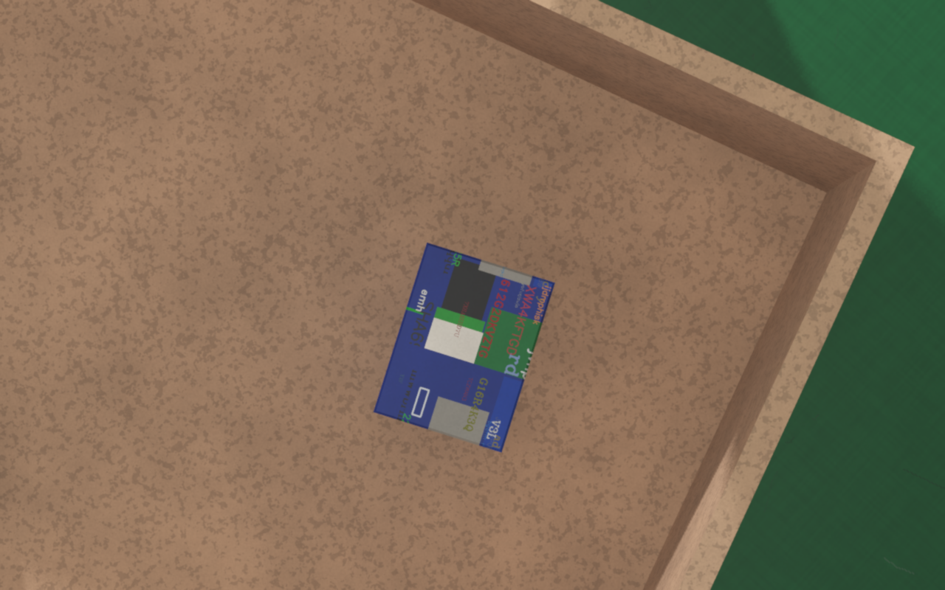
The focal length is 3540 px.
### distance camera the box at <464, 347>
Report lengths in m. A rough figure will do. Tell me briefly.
It's about 1.3 m away.

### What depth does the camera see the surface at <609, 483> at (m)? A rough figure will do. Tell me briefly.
The surface at <609, 483> sits about 1.4 m away.

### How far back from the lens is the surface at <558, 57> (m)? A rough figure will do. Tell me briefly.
1.3 m, roughly.

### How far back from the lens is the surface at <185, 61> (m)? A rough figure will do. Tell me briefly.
1.4 m, roughly.

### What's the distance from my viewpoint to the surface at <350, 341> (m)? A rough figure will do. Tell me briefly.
Depth: 1.4 m.

